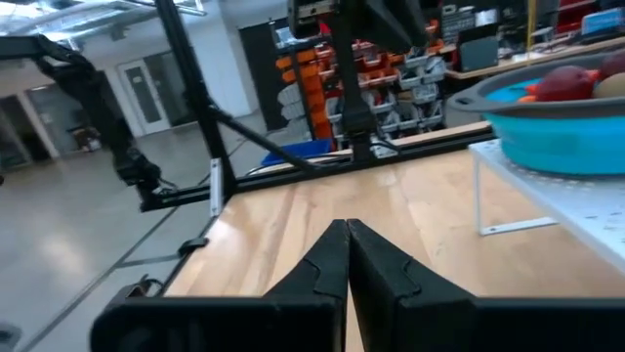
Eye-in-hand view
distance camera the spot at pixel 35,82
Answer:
approximately 4355 mm
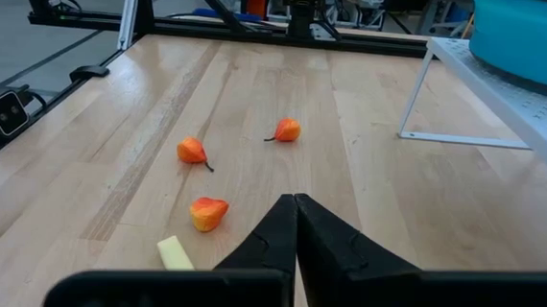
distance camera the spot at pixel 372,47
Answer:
approximately 713 mm
